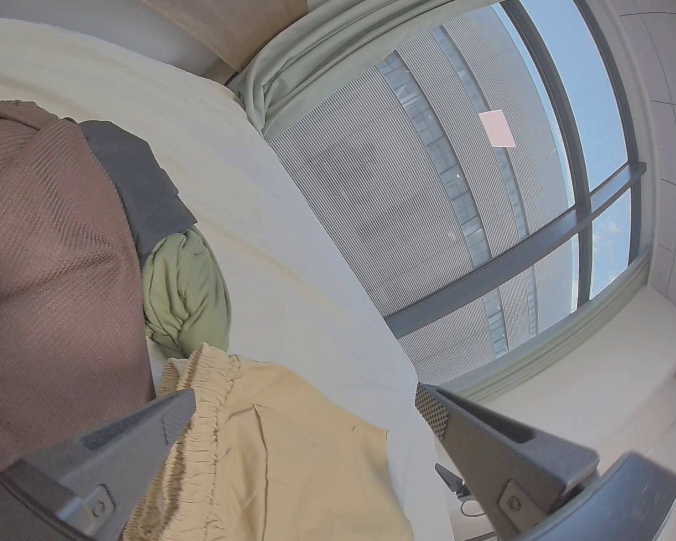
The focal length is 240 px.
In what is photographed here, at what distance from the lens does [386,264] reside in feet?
4.569

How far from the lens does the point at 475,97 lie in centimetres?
97.8

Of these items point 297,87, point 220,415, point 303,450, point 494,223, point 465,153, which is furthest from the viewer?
point 494,223

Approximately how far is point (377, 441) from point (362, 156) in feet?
3.693

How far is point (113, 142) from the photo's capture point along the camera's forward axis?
128mm

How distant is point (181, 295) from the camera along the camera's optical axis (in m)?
0.162

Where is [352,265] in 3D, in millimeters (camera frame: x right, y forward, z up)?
(86, 1379, 31)

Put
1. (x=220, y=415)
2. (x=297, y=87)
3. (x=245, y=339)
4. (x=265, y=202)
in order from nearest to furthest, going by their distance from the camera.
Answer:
(x=220, y=415)
(x=245, y=339)
(x=265, y=202)
(x=297, y=87)

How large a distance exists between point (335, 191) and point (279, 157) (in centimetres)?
32.4

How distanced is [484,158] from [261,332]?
1406 millimetres

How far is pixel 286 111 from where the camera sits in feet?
2.772

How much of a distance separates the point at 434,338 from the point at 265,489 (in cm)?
160.7

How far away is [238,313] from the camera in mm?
265

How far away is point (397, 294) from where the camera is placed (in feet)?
4.911

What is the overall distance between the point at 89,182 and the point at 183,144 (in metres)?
0.266

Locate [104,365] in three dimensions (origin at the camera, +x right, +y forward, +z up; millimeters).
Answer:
(-126, 86, -53)

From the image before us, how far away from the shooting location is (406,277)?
1438 mm

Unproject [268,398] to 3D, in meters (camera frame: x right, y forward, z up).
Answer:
(-0.060, 0.194, -0.118)

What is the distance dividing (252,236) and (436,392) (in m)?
0.364

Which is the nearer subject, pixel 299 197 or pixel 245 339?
pixel 245 339

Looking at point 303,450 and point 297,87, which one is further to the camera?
point 297,87

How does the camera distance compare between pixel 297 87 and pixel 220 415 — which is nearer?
pixel 220 415

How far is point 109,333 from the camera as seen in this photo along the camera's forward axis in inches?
3.70
